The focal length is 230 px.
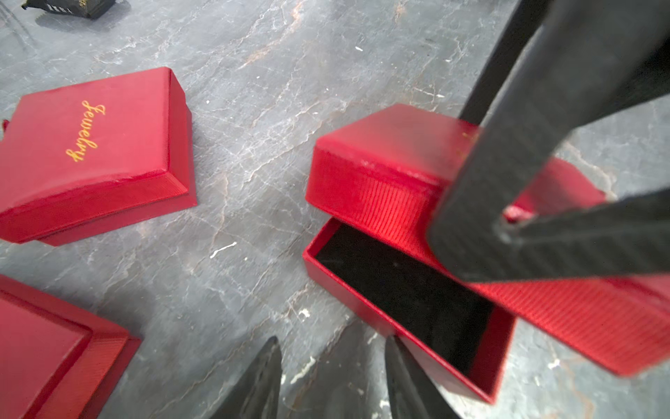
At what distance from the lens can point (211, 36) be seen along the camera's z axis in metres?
0.232

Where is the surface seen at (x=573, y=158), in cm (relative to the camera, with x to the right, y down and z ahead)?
(16.8, -3.5, 16.3)

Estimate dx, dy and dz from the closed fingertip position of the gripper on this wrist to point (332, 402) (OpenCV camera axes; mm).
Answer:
(-1, 28, 8)

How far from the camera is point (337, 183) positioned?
0.064 metres

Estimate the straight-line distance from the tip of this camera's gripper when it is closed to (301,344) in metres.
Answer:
0.026

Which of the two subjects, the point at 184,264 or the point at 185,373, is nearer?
the point at 185,373

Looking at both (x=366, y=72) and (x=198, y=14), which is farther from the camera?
(x=198, y=14)

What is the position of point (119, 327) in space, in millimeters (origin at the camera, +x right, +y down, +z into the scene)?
(-92, 46, 100)

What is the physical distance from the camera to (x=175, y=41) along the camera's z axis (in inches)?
9.02

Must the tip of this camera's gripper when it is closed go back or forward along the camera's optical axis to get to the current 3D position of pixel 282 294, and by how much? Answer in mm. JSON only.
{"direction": "forward", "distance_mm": 28}

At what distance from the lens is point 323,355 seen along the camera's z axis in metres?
0.111

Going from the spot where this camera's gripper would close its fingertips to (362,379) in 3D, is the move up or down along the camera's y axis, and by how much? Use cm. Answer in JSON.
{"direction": "down", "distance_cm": 2.1}

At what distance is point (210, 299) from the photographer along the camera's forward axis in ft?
0.402

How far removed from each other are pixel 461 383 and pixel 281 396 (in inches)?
2.93

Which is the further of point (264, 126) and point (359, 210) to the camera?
point (264, 126)

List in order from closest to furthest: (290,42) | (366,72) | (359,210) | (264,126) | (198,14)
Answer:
(359,210) < (264,126) < (366,72) < (290,42) < (198,14)

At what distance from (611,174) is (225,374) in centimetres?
25.9

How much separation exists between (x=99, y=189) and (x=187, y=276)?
5.6 cm

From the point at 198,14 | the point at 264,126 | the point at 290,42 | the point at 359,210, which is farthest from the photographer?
the point at 198,14

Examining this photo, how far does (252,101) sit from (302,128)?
0.051 m

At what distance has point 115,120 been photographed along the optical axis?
128mm

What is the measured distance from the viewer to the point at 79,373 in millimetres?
84

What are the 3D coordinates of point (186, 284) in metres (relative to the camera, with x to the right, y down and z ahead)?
(-0.079, 0.037, 0.126)

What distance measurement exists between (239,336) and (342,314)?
0.168ft

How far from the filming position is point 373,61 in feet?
0.701

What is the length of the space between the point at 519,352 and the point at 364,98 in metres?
0.181

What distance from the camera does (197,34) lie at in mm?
234
